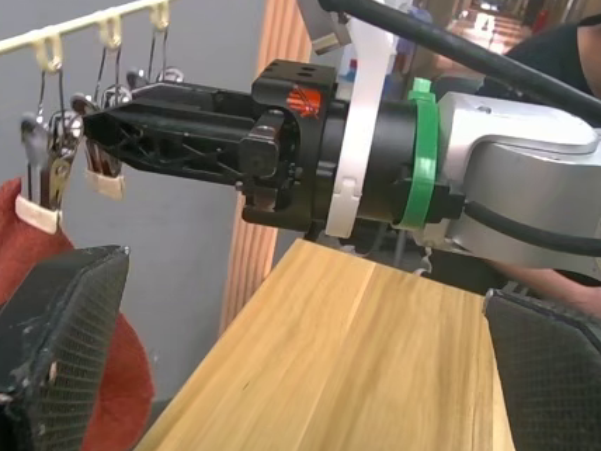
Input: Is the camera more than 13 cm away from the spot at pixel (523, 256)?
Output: yep
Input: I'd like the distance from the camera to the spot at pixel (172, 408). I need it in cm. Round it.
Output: 38 cm
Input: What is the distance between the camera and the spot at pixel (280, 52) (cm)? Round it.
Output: 45 cm
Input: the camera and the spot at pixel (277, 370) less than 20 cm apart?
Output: nope
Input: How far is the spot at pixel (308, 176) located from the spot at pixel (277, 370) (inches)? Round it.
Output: 11 in
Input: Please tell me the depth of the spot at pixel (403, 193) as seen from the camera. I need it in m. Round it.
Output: 0.20 m
